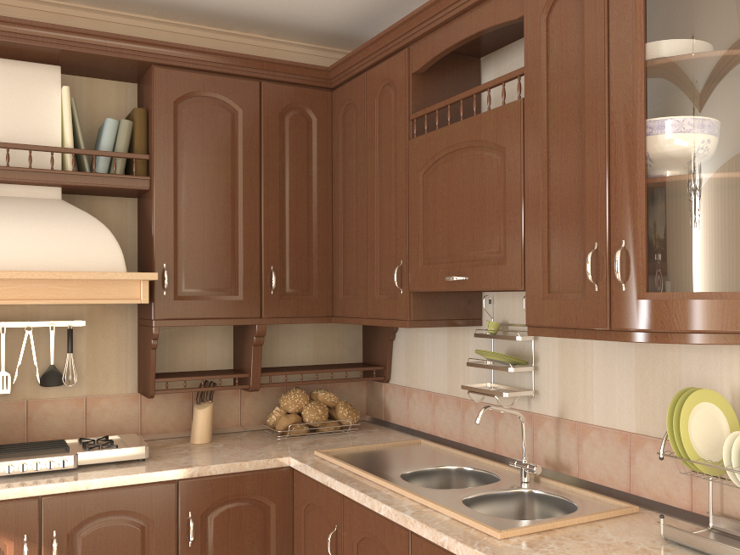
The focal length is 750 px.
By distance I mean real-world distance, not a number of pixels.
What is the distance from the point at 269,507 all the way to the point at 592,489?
3.63ft

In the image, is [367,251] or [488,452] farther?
[367,251]

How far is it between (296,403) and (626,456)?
4.63 ft

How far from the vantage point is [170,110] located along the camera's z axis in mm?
2765

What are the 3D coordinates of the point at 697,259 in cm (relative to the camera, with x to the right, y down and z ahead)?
(69, -4, 158)

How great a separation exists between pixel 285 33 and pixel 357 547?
2090 mm

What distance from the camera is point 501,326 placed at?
2547mm

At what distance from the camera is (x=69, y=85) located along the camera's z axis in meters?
2.90

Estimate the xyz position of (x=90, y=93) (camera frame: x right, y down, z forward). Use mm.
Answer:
(-1072, -704, 2929)

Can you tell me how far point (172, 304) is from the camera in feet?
9.02

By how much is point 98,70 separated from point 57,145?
1.13ft

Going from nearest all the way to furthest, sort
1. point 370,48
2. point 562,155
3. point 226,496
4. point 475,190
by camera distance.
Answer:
point 562,155 < point 475,190 < point 226,496 < point 370,48

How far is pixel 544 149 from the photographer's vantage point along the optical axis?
191 cm

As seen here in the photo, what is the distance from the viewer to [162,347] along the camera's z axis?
303 centimetres

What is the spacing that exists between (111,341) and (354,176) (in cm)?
114

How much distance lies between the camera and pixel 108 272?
250 centimetres

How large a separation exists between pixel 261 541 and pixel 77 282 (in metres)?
1.07

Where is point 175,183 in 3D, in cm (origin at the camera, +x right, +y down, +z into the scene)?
(-71, -34, 277)

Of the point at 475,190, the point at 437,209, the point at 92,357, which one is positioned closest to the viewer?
the point at 475,190

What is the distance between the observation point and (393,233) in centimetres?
261

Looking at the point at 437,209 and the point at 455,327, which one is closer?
the point at 437,209

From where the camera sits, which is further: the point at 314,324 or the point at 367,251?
the point at 314,324

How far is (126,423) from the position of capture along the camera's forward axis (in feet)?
9.67
